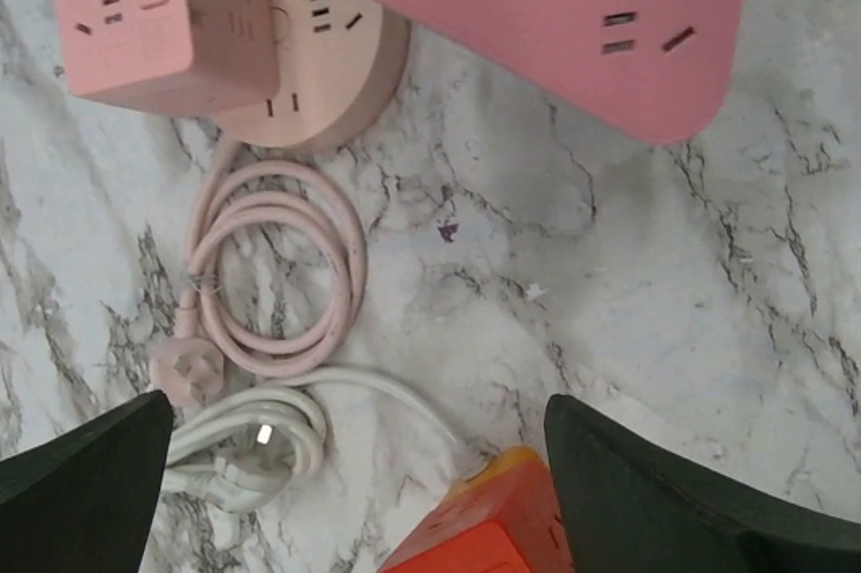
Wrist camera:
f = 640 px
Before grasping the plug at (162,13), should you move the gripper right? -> no
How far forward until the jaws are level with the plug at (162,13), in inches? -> about 5.6 inches
